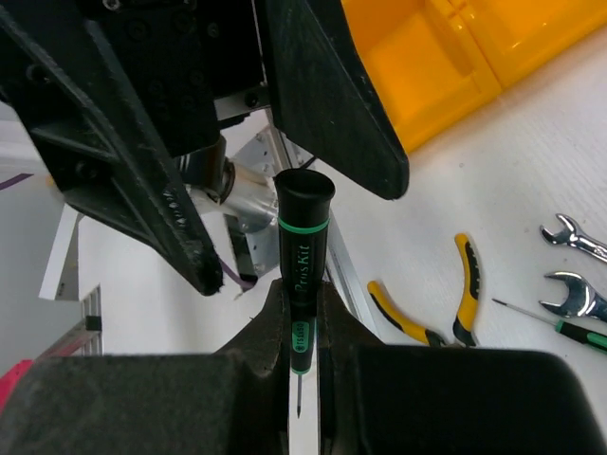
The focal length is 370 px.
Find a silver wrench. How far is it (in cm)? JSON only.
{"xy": [584, 302], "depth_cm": 27.1}
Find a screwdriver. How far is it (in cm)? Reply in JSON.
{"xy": [304, 190], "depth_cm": 10.8}
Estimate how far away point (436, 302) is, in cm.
33.9
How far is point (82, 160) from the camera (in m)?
0.121
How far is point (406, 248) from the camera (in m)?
0.368
